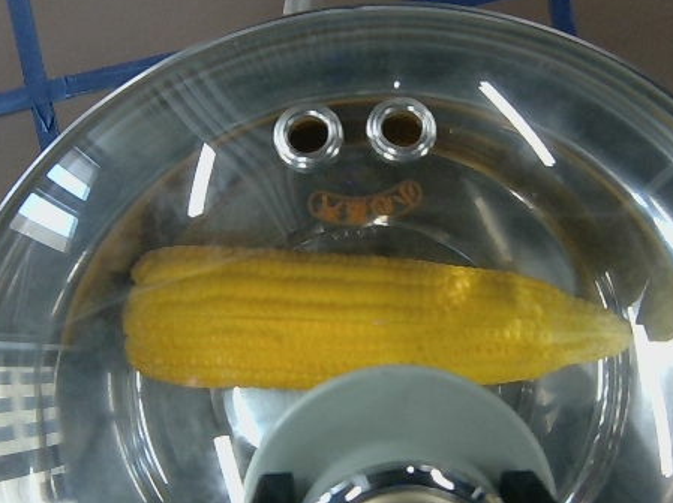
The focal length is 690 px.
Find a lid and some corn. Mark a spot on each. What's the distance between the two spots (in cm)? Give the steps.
Lid: at (442, 159), depth: about 23.6 cm
Corn: at (216, 316), depth: about 23.0 cm
Offset in the image plane: about 9.3 cm
Depth offset = 23.6 - 23.0 = 0.6 cm
Total distance = sqrt(offset in the image plane^2 + depth offset^2) = sqrt(9.3^2 + 0.6^2) = 9.3 cm
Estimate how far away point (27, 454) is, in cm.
21.3
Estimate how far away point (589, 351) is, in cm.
24.6
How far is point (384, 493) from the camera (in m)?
0.132
